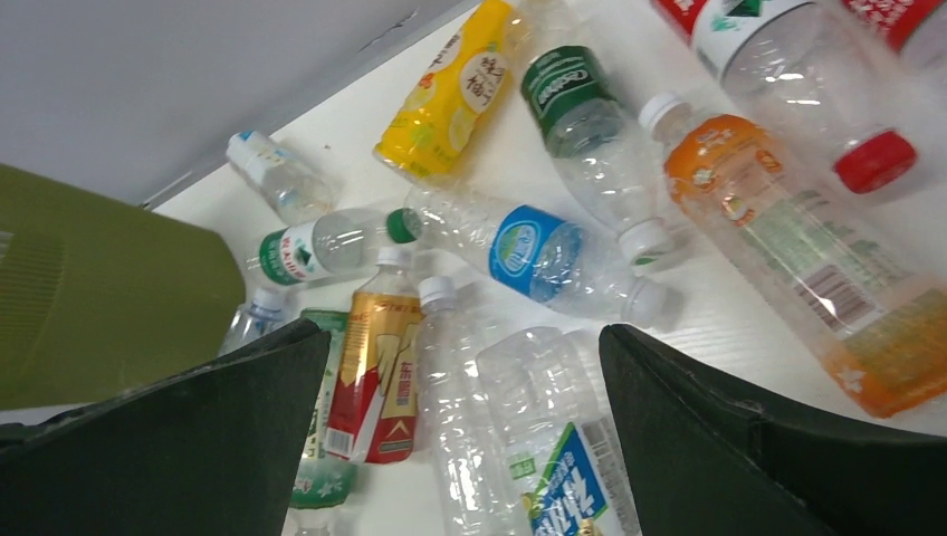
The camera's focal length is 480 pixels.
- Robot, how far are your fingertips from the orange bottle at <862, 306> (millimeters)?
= 199
